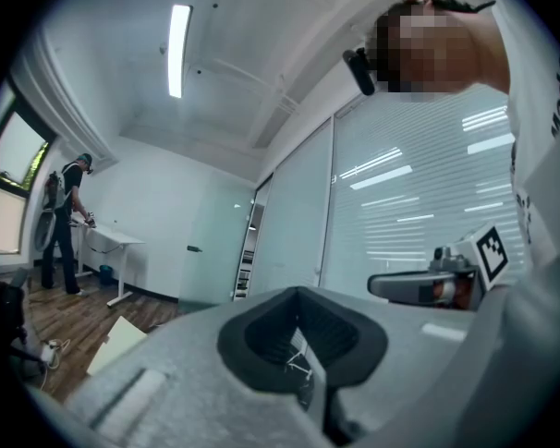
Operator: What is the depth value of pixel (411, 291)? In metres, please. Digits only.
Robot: 0.107
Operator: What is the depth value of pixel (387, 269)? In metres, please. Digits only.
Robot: 0.414
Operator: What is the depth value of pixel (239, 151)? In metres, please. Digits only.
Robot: 2.687
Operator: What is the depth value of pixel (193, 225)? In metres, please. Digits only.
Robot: 2.076
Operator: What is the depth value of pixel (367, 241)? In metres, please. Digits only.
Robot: 0.517
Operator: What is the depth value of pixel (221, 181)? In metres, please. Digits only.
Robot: 2.370
